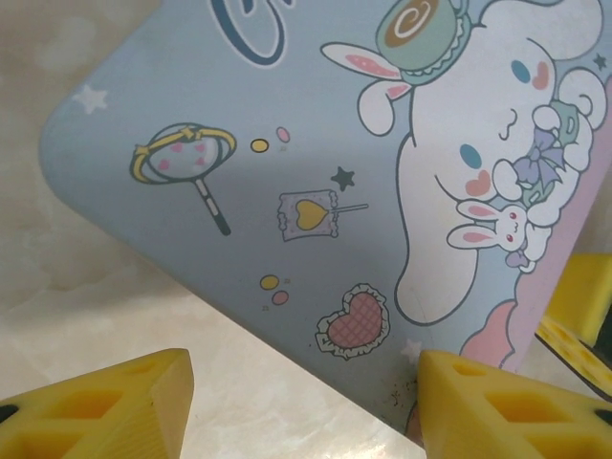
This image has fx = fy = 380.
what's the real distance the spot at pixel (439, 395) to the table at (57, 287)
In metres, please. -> approx 0.130 m
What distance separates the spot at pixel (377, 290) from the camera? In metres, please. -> The spot at pixel (377, 290) sits about 0.091 m away.
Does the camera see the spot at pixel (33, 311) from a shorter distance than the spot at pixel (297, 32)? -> no
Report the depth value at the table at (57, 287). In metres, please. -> Around 0.135 m.
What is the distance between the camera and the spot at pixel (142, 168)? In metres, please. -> It's 0.077 m away.
